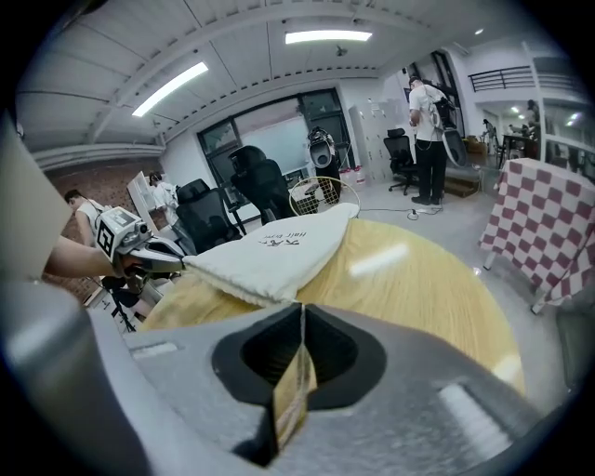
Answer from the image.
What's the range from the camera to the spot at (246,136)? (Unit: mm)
~2895 mm

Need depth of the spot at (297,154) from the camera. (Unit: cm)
~326.3 cm

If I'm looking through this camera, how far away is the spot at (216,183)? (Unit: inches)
~124.1 in

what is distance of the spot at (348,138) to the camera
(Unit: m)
~3.133 m

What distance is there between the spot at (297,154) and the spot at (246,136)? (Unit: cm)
~134.8 cm

